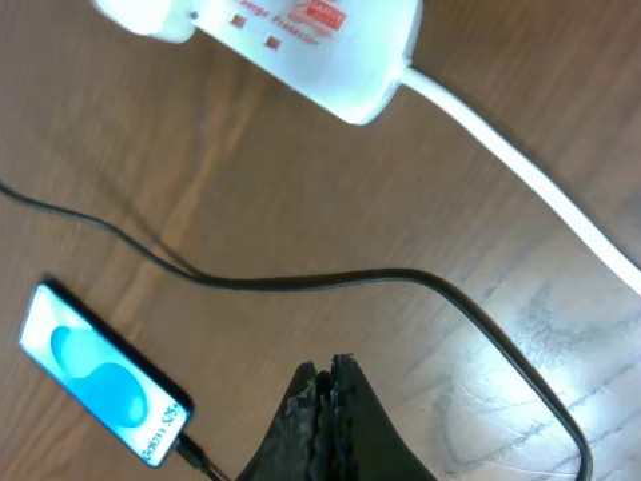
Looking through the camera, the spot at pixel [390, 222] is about 9.1in away.
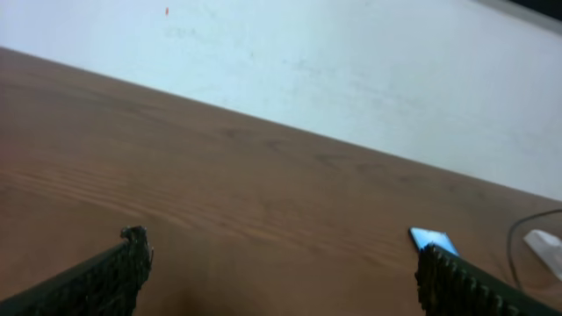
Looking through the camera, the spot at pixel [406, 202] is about 22.2in away.
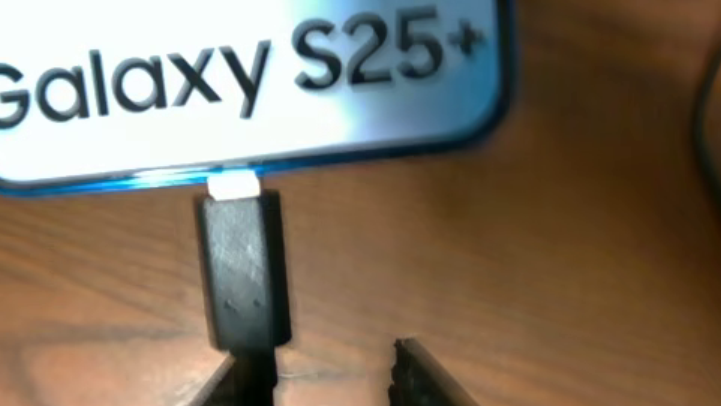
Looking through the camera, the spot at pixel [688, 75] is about 10.3in away.
